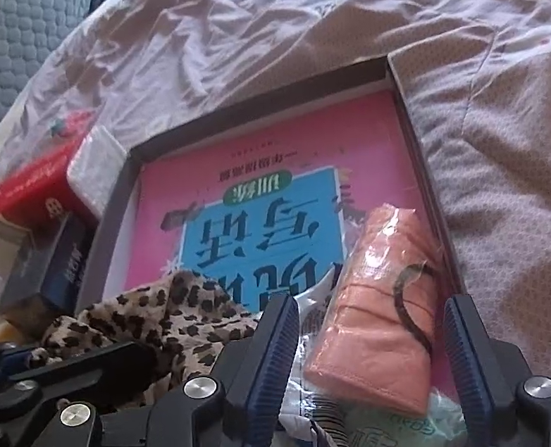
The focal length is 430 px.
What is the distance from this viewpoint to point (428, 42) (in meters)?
0.303

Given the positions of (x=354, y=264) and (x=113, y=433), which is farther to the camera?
(x=354, y=264)

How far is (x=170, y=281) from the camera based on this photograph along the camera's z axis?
164 mm

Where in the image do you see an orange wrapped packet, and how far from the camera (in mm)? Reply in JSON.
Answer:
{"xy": [384, 302], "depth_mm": 160}

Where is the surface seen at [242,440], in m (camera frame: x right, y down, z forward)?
(-0.008, 0.042, 0.077)

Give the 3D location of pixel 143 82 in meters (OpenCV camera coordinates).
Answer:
(-0.174, -0.172, 0.516)

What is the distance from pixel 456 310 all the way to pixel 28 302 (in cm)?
26.7

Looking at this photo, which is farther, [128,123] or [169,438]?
[128,123]

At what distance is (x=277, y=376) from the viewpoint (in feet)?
0.328

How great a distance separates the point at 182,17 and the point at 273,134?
38.1cm

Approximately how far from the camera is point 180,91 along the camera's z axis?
470 mm

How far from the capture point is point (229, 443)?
7.6cm

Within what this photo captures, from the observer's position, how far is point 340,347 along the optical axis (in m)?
0.147

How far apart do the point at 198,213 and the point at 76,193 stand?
0.093 meters

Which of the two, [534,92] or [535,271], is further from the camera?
[534,92]

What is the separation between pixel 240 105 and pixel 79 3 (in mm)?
1279

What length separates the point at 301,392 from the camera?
0.154m

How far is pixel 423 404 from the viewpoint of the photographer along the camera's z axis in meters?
0.136
